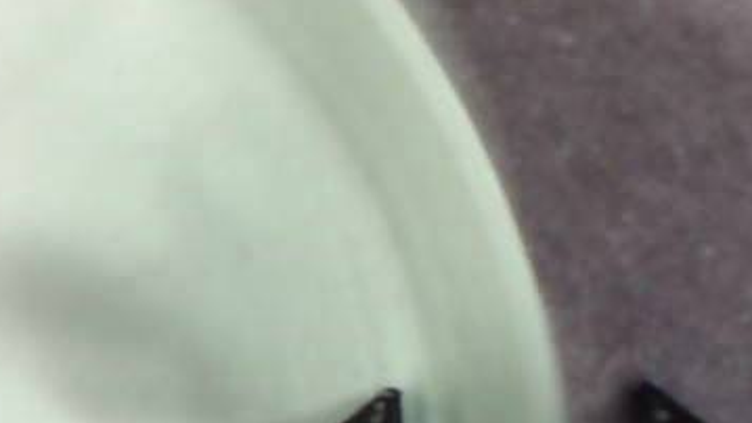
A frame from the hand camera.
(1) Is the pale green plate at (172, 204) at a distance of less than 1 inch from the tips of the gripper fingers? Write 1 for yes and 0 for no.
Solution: 0
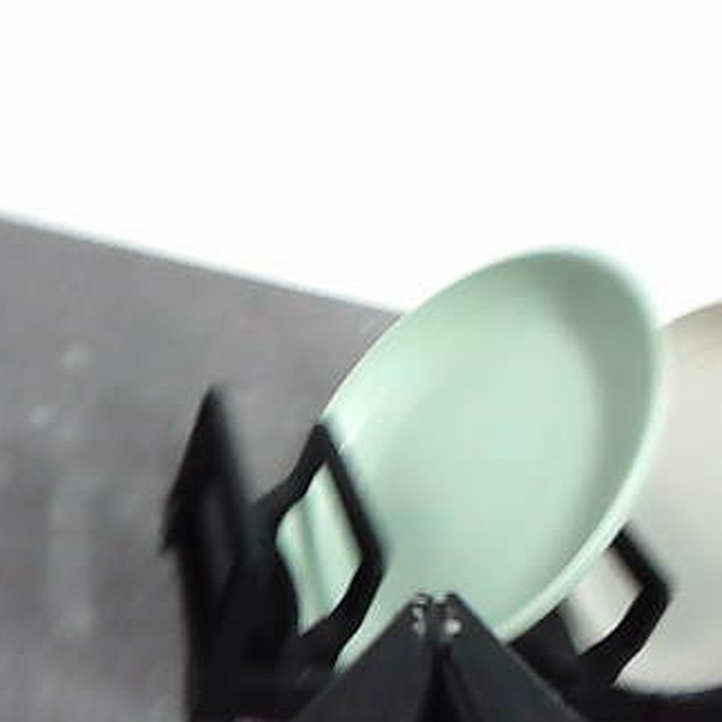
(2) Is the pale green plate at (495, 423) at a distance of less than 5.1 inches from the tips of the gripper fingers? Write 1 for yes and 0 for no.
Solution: 0
